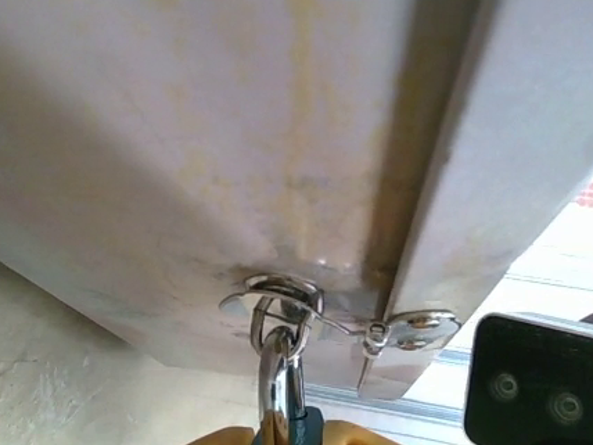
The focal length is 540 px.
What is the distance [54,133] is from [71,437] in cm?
12.7

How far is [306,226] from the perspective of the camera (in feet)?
0.243

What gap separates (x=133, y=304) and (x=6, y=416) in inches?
1.69

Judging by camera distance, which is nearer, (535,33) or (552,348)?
(535,33)

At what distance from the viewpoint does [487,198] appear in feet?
0.206

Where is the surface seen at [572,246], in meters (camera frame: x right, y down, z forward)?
(0.347, 0.030, 0.690)

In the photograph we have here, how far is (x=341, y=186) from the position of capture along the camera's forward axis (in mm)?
65

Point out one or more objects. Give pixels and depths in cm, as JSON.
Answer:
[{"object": "hasp", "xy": [284, 298], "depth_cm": 9.1}]

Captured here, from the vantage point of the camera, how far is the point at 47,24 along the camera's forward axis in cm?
4.8

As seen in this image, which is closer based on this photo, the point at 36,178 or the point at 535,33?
the point at 535,33

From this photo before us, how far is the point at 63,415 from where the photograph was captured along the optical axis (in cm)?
15.0

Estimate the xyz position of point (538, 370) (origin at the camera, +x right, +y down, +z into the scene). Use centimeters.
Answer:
(6.3, 3.9, 14.2)

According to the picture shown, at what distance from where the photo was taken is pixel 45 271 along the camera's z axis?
10.5cm

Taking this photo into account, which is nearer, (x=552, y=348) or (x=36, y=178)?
(x=36, y=178)

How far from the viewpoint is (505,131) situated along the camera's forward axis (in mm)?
53

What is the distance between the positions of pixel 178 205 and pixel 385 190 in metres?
0.028

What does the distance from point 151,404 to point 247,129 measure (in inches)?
7.51

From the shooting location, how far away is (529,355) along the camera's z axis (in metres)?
0.143
